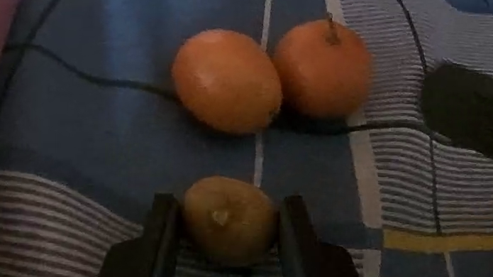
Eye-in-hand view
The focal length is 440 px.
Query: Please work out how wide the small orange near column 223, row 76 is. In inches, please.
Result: 1.5 inches.
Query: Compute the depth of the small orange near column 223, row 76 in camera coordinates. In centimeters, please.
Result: 14.2 centimeters.
